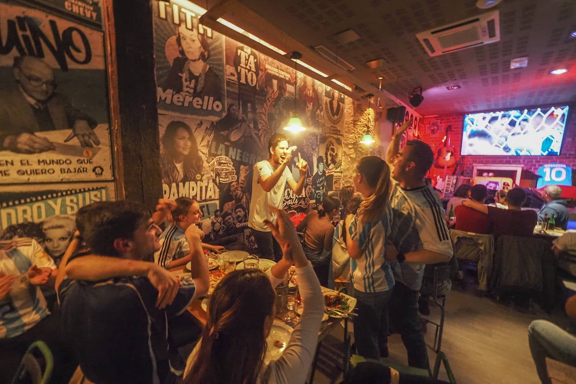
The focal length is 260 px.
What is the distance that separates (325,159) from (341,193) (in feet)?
5.80

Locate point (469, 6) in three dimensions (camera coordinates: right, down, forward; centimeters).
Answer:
(181, -185, 258)

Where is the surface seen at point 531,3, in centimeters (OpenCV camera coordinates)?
(235, -183, 249)

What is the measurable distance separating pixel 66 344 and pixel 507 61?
20.4 ft

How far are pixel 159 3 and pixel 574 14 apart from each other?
14.0 feet

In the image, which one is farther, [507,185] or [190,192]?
[507,185]

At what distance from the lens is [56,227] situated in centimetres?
206

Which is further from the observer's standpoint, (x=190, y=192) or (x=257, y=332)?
(x=190, y=192)

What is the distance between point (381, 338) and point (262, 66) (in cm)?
365

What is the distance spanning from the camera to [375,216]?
172 cm

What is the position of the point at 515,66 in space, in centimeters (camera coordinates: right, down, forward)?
(360, -198, 408)

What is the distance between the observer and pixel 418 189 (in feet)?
6.23

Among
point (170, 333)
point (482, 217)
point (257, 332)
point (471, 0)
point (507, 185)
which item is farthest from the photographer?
point (507, 185)

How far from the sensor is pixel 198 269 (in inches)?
60.9

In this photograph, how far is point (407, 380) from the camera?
0.87 meters

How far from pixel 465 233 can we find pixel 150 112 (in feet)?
13.8

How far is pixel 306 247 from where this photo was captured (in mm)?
3033

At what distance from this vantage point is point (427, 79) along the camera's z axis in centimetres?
472

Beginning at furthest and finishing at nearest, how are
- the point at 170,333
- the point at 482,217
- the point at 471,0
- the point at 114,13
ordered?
the point at 482,217, the point at 471,0, the point at 114,13, the point at 170,333

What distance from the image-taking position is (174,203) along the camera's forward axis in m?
2.05

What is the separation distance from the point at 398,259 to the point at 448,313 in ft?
7.51

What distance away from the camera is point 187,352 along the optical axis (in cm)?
247

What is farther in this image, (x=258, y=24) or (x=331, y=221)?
(x=331, y=221)
